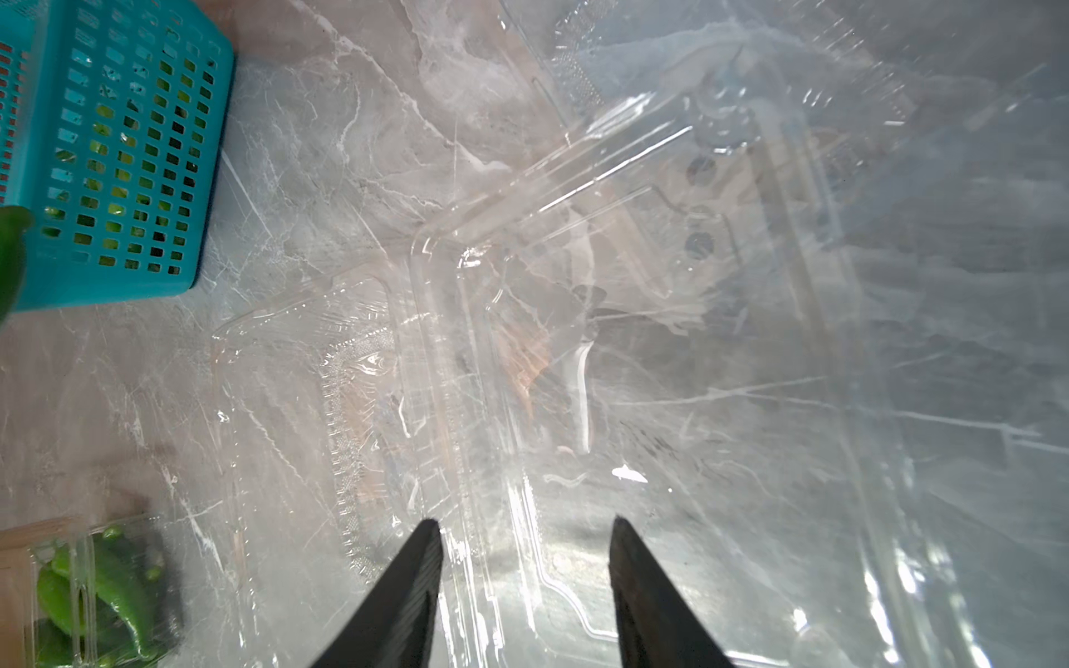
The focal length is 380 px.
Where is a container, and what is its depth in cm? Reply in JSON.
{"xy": [603, 353], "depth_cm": 18.3}
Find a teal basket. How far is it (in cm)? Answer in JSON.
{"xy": [117, 73], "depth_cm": 22.9}
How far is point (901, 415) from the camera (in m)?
0.141
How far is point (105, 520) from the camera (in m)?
0.344
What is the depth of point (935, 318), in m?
0.139
